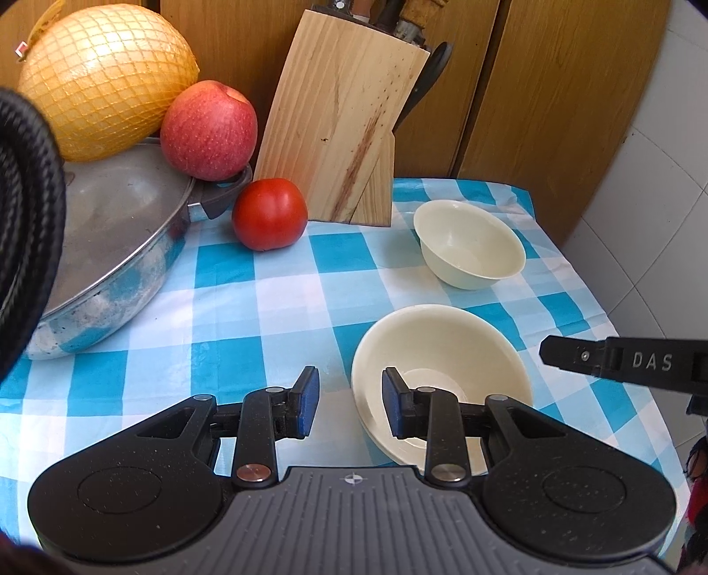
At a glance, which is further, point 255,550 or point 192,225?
point 192,225

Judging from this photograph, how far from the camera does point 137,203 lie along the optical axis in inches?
10.82

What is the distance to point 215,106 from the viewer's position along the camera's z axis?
0.20 metres

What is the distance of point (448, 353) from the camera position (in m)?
0.23

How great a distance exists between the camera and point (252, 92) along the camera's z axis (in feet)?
0.96

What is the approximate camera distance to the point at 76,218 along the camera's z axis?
252 mm

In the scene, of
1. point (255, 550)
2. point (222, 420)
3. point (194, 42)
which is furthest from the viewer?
point (194, 42)

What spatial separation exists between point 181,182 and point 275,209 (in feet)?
0.30

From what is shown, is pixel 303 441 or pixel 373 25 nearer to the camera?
pixel 303 441

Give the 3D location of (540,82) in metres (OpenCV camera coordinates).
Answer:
(0.262, -0.301, 0.333)

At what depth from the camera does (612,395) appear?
0.817ft

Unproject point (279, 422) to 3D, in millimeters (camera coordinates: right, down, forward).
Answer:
(-24, 40, 101)

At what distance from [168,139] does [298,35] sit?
133mm

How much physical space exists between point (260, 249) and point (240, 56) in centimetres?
20.7

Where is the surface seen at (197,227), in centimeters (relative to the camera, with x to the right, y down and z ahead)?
(-16.5, -7.5, 32.0)

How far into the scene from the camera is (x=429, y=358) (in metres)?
0.23

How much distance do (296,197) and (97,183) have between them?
22.3 cm

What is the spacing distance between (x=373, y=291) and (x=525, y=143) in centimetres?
36.1

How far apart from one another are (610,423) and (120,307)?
0.42 meters

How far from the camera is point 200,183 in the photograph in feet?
0.82

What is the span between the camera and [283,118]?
0.26 metres

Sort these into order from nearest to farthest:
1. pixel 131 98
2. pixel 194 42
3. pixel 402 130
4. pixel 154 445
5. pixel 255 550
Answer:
pixel 255 550 < pixel 154 445 < pixel 131 98 < pixel 194 42 < pixel 402 130
